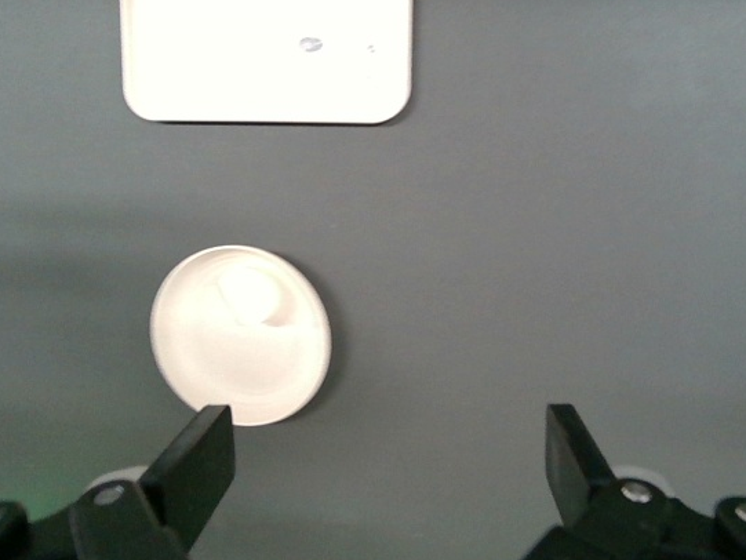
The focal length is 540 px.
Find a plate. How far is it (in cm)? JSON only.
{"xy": [284, 378], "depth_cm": 58.3}
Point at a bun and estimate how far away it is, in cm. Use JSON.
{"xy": [253, 293], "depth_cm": 57.4}
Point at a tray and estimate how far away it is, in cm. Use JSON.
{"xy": [266, 11], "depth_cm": 54.2}
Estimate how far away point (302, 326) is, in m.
0.571
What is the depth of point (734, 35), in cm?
49.2
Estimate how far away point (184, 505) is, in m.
0.122
